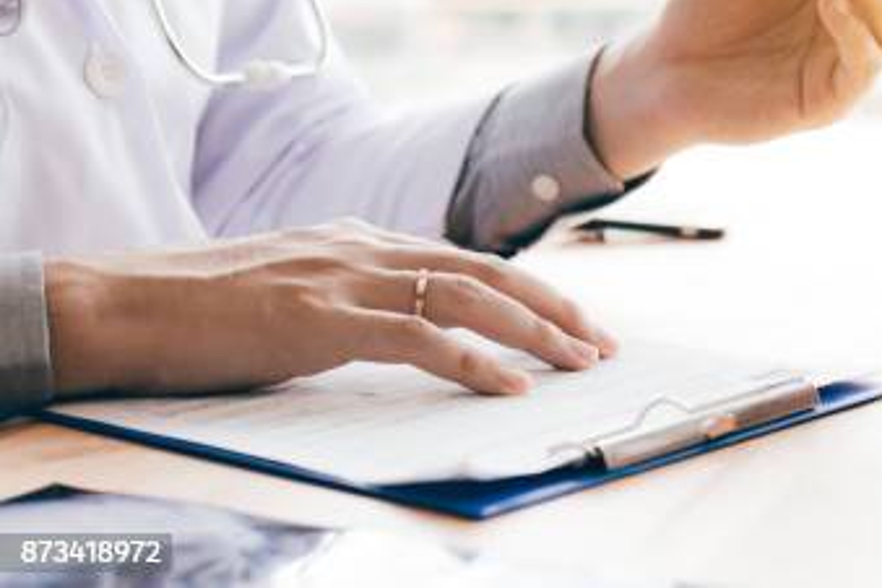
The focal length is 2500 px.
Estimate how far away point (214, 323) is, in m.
0.81
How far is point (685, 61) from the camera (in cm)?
100.4
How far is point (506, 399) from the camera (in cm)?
79.0
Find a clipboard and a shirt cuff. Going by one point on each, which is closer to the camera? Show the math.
Clipboard: pixel (581, 464), depth ≈ 74.1 cm
Shirt cuff: pixel (532, 165), depth ≈ 102.8 cm
Comparison: 74.1 < 102.8
Closer to the camera: clipboard
